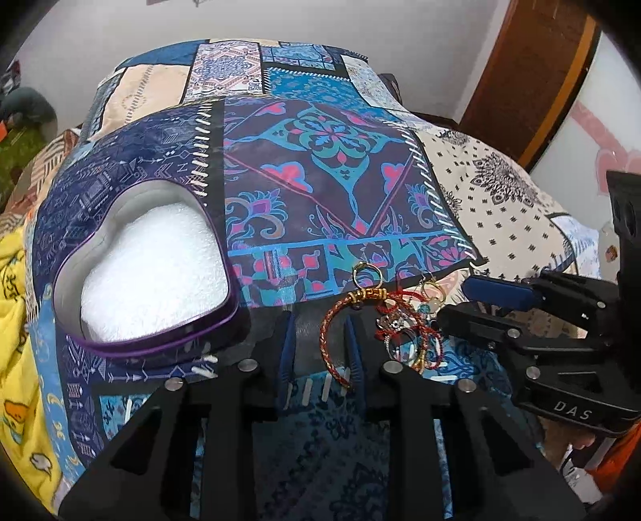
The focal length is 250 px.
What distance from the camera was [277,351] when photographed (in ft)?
0.285

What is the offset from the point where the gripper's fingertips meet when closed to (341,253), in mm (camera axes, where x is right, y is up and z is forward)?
(13, 38, 24)

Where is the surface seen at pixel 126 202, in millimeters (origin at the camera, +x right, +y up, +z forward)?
(-113, 32, 106)

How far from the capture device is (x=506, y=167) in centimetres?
22.3

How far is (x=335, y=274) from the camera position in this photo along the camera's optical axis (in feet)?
0.476

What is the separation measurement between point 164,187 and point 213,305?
0.260ft

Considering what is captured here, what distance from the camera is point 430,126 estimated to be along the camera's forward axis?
0.339 meters

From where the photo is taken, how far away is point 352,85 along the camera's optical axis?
0.507 metres

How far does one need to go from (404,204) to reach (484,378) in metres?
0.147

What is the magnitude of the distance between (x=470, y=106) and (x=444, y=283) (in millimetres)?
2168

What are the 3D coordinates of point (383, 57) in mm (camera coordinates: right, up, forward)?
(386, 1263, 1132)

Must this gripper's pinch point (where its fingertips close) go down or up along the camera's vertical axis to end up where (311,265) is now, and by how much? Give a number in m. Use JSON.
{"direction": "up", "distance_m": 0.031}

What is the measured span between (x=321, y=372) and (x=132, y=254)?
4.43 inches

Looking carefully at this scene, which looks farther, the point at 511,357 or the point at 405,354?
the point at 405,354

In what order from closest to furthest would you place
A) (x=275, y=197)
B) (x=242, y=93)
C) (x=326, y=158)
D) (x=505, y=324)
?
(x=505, y=324) → (x=275, y=197) → (x=326, y=158) → (x=242, y=93)

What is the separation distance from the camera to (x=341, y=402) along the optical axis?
10.1 cm

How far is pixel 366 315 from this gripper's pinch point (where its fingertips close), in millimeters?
26

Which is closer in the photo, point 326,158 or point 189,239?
point 189,239

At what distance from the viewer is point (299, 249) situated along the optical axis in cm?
14.7

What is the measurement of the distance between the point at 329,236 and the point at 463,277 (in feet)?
0.347

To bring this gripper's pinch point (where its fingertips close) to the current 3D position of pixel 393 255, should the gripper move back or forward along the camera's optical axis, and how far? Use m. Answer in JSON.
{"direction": "forward", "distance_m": 0.034}

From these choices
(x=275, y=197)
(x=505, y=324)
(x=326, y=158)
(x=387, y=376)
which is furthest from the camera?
(x=326, y=158)

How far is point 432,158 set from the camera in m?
0.228

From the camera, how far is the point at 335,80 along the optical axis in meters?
0.492

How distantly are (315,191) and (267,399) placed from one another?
0.140 m

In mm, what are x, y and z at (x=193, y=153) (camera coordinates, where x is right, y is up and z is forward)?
(-103, 84, 165)

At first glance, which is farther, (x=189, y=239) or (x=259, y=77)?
(x=259, y=77)
